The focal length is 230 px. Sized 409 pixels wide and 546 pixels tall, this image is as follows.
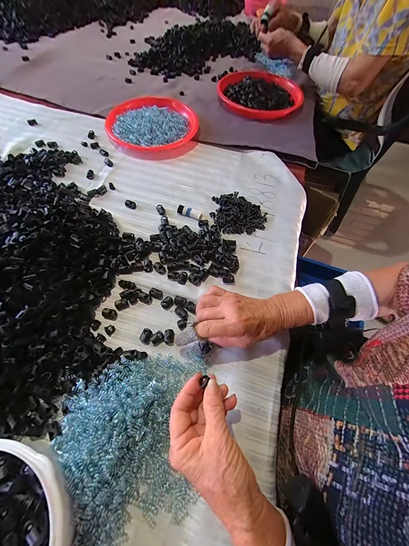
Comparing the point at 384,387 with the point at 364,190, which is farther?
the point at 364,190

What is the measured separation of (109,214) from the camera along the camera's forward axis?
44.2cm

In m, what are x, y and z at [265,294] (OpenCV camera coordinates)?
(0.102, 0.037, 0.392)

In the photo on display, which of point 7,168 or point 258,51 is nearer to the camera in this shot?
point 7,168

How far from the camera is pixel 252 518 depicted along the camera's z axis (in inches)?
7.85

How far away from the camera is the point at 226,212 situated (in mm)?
462

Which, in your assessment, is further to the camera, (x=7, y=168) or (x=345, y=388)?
(x=7, y=168)

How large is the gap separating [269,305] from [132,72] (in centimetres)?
83.7

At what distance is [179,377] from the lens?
328 mm

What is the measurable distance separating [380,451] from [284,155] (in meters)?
0.540

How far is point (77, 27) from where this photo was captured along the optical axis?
831 millimetres

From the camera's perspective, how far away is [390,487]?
19.2 centimetres

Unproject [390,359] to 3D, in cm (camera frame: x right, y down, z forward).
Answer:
(19.0, 8.8, 23.9)

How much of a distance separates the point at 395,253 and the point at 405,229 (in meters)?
0.140

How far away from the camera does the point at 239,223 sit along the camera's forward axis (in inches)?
18.00

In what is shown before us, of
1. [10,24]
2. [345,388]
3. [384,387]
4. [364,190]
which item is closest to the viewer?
[384,387]

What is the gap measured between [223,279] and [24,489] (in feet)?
1.085

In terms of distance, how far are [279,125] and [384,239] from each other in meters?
0.927

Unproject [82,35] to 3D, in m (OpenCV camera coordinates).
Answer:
(-0.426, -0.829, 0.819)

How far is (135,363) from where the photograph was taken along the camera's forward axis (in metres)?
0.324

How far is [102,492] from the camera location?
24.9 cm

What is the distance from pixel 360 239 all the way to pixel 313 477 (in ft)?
3.948

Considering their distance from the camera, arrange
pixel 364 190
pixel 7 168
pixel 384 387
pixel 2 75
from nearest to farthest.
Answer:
pixel 384 387, pixel 7 168, pixel 2 75, pixel 364 190
